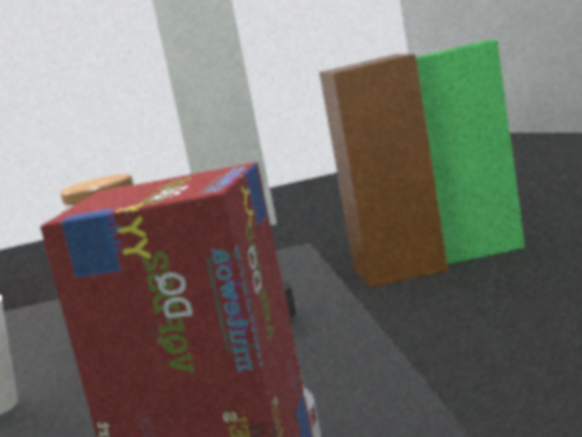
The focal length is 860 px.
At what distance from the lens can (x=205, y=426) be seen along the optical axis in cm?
35.9

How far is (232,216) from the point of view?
0.341 meters

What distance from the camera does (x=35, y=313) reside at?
1.020 metres

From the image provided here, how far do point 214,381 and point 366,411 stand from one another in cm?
27.0

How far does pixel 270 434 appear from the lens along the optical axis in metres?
0.355

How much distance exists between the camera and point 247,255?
1.162ft

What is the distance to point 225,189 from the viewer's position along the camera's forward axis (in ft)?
1.116

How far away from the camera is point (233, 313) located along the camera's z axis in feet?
1.130

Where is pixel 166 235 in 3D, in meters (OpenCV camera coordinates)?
(-0.049, 0.007, 0.341)

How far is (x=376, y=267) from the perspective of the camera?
296.9cm

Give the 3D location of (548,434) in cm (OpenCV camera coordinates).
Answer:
(51.2, 43.6, 181.6)

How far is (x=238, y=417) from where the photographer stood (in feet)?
1.166

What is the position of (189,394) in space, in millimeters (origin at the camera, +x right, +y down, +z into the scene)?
(-42, 74, 356)
